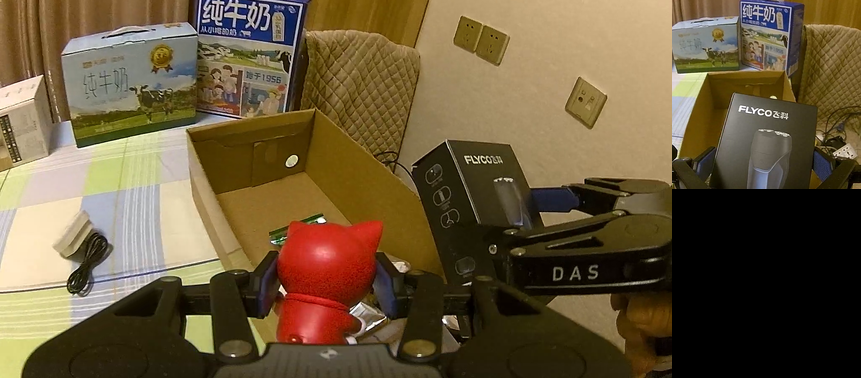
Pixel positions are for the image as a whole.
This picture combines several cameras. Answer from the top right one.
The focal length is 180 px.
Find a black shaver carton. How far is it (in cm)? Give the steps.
Pixel: (768, 144)
Endpoints: (719, 144), (812, 157)
Span in pixels = √((812 − 719)² + (157 − 144)²) = 94 px
True span ≈ 7.0 cm
Distance = focal length × true span / span in pixels = 180 × 7.0 / 94 = 13.4 cm
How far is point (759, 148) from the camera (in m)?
0.123
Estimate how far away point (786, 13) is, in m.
0.512
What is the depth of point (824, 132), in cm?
86.6
